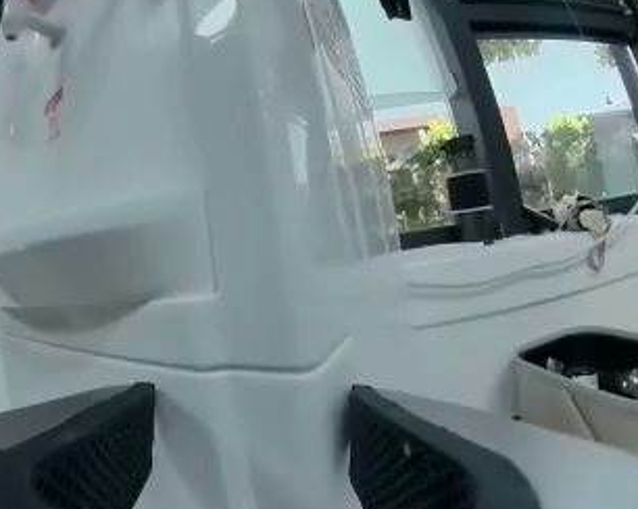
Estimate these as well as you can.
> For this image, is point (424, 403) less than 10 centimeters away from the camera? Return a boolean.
True
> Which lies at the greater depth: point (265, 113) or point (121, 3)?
Point (121, 3).
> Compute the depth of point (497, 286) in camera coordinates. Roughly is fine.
49 centimeters.
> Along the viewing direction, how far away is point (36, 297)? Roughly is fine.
10 centimeters.
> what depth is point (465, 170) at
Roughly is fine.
69 centimeters.
